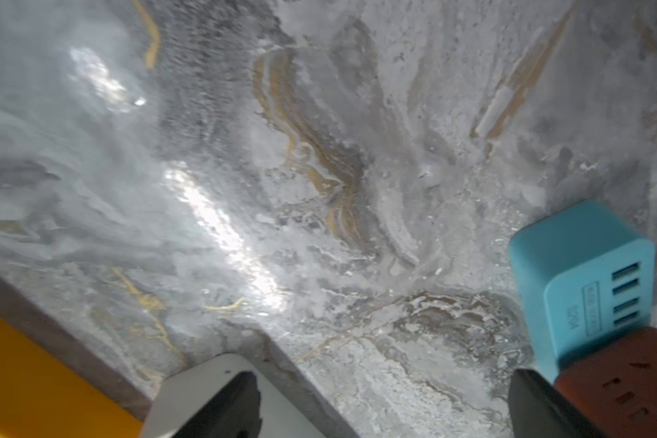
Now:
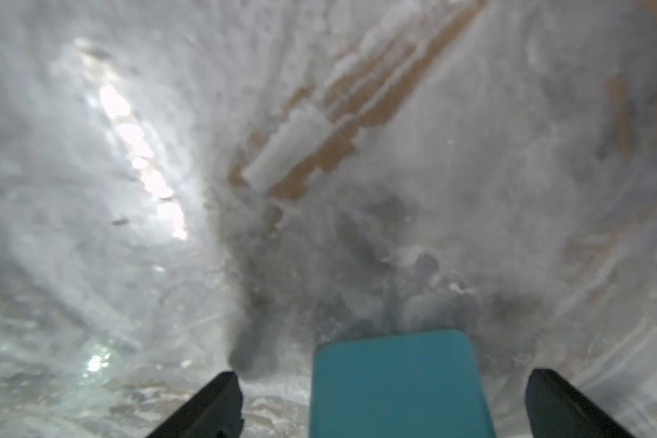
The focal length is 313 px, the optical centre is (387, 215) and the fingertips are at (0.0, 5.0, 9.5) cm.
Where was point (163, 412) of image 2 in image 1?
[421, 322]
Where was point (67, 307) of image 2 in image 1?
[390, 240]
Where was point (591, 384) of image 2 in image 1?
out of view
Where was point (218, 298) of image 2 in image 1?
[459, 212]
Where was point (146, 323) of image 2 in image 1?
[423, 241]
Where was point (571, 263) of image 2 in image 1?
[649, 127]
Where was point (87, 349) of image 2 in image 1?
[392, 271]
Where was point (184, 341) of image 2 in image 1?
[440, 251]
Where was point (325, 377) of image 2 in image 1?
[520, 254]
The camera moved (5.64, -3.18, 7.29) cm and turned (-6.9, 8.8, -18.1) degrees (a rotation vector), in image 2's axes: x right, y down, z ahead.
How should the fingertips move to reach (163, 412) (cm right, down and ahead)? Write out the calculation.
In image 1: (421, 322)
Lens distortion: small
With the camera's turn undone = (421, 322) rotated by (6.9, -8.8, 18.1) degrees = (345, 280)
Disparity in x = 345 - 163 = 182 px
Pixels from centre = 345 - 387 = -42 px
Depth = (focal length * move right - pixels from centre * move ahead) / disparity = (313 * 5.64 - (-42) * 7.29) / 182 = (1765.32 - (-306.18)) / 182 = 2071.5 / 182 = 11.4 cm
Right of the camera ~ -8.2 cm
Down from the camera ~ 6.8 cm
Offset = (right, down, depth) - fingertips = (-8.2, 6.8, 11.4) - (0.0, 5.0, 9.5) = (-8.2, 1.8, 1.9) cm
Between the fingers? no
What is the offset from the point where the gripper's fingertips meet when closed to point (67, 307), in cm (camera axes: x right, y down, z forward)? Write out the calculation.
In image 1: (390, 240)
Lens distortion: small
With the camera's turn undone = (390, 240) rotated by (6.9, -8.8, 18.1) degrees = (340, 195)
Disparity in x = 340 - 67 = 273 px
Pixels from centre = 340 - 387 = -47 px
Depth = (focal length * move right - pixels from centre * move ahead) / disparity = (313 * 5.64 - (-47) * 7.29) / 273 = (1765.32 - (-342.63)) / 273 = 2107.95 / 273 = 7.7 cm
Right of the camera = (x - centre x) * depth / focal length = (67 - 387) * 7.7 / 313 = -7.9 cm
Down from the camera = (y - centre y) * depth / focal length = (307 - 215) * 7.7 / 313 = 2.3 cm
Offset = (right, down, depth) - fingertips = (-7.9, 2.3, 7.7) - (0.0, 5.0, 9.5) = (-7.9, -2.7, -1.8) cm
Between the fingers? no
